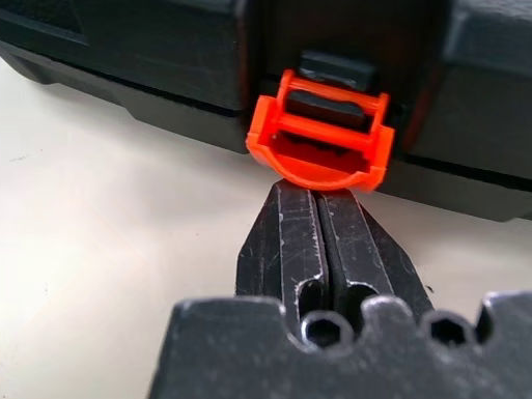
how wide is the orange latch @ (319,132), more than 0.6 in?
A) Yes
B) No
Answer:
A
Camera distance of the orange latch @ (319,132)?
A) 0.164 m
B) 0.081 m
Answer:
B
